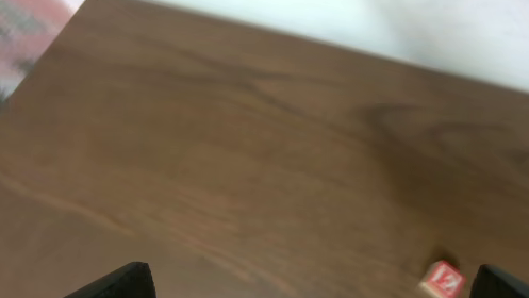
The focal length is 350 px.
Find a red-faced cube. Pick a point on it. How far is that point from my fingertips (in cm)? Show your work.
Where the fingertips would meet: at (305, 281), depth ≈ 9.5 cm
Red-faced cube: at (442, 282), depth ≈ 36.1 cm
Forward = object depth − fingertip depth = 36.1 − 9.5 = 26.6 cm
Right of the fingertips ≈ 14.1 cm
Down from the fingertips ≈ 9.6 cm
Total distance = √(forward² + right² + down²) = √(26.6² + 14.1² + 9.6²) = 31.6 cm
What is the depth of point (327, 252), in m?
0.41
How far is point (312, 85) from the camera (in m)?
0.50
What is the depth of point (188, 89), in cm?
50.5
